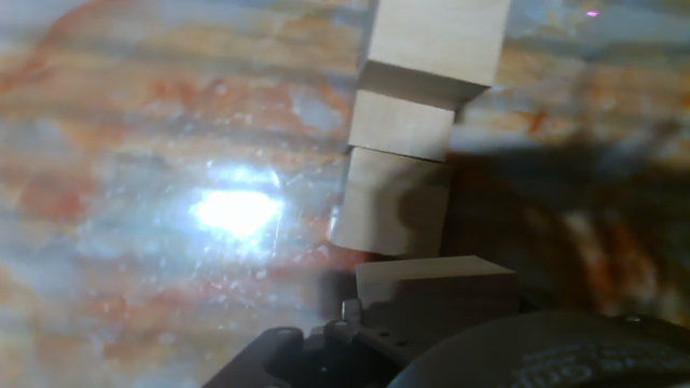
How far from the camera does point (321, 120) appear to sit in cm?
33.6

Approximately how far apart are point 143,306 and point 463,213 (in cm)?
22.4

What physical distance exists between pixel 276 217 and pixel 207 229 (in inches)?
1.81

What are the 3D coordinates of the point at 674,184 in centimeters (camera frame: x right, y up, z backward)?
(23.8, 0.8, -36.1)

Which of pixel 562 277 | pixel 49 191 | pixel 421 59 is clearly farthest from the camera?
pixel 562 277

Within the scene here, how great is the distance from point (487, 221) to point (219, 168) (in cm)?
19.0

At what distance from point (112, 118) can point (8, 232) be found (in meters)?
0.098

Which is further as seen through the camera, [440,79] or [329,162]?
[329,162]

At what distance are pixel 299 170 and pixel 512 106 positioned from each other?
15.9 cm

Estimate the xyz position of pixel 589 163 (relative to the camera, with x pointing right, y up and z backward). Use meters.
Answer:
(0.172, 0.024, -0.354)

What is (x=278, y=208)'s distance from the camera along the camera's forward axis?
331mm

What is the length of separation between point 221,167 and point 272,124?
45 mm

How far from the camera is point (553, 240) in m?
0.350

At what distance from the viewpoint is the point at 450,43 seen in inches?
8.90

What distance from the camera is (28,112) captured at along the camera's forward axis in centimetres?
31.7

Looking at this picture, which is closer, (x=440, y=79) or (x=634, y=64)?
(x=440, y=79)

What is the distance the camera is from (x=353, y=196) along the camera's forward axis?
0.915 feet

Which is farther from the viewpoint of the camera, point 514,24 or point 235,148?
point 514,24

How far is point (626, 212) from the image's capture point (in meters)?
0.356

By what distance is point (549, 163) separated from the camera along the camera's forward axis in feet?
1.152

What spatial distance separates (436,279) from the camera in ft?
0.579

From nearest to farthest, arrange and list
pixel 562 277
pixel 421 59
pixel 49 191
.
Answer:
pixel 421 59 < pixel 49 191 < pixel 562 277

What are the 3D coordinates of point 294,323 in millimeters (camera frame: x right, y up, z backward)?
(-39, -86, -330)
